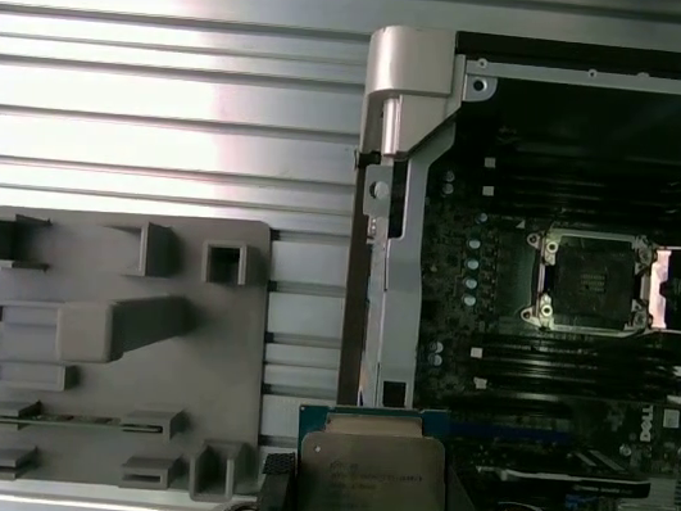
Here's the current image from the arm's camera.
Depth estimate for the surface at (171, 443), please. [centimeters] 38.2 cm
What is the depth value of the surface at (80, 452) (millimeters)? 382 mm
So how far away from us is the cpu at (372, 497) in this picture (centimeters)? 14.6 cm
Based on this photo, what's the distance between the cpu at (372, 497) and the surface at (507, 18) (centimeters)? 38.6 cm
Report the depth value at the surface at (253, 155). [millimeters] 400 mm
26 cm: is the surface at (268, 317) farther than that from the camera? yes
